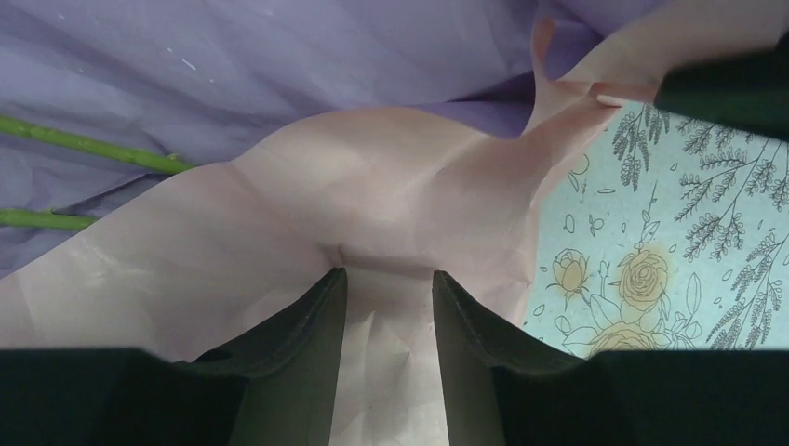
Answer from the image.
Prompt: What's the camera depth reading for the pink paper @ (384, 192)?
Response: It's about 5.7 inches away.

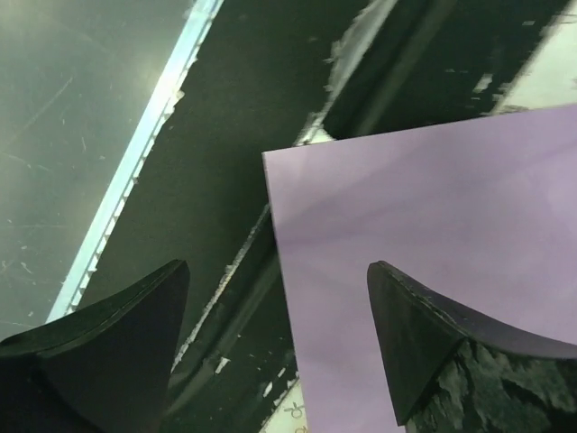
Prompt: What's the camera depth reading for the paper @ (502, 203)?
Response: It's about 6.9 inches away.

